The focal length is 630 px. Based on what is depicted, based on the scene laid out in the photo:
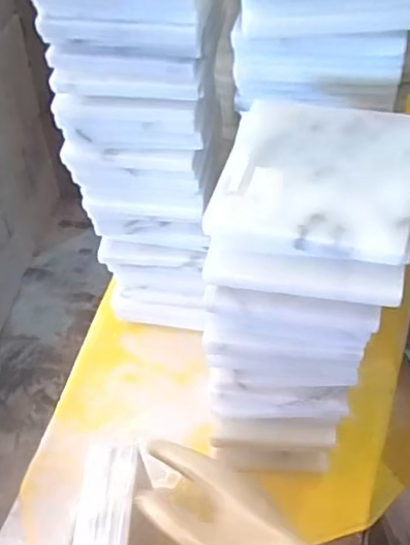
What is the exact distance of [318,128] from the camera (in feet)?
1.18

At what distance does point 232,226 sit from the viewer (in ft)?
1.07

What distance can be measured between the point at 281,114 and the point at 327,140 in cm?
3.6

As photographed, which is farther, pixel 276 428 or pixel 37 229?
pixel 37 229

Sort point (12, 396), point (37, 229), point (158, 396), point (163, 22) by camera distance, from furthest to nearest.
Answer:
point (37, 229) > point (12, 396) > point (158, 396) > point (163, 22)

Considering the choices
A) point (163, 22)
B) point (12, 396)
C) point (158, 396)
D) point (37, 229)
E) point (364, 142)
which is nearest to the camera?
point (364, 142)

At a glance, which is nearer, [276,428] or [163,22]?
[163,22]

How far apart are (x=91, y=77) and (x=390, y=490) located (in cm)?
45.1

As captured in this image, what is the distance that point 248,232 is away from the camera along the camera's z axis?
324 millimetres

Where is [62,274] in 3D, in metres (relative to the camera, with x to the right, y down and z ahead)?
(-0.330, 0.009, 1.485)

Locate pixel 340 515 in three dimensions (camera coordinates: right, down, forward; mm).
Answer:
(118, 212, 521)

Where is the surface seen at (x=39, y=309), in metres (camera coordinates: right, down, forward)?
(-0.357, 0.084, 1.375)

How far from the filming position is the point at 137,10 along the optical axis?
0.40 meters

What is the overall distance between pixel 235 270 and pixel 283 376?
12.2cm

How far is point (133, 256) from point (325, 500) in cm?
28.1

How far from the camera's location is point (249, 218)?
1.068ft

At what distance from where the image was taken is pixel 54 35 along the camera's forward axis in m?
0.43

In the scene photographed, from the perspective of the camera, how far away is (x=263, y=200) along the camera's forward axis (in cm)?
33.1

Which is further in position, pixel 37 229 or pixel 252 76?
pixel 37 229

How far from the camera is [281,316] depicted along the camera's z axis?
360 millimetres

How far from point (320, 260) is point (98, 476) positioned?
9.94 inches

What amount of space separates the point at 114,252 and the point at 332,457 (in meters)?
0.27

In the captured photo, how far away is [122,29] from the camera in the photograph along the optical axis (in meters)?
0.41
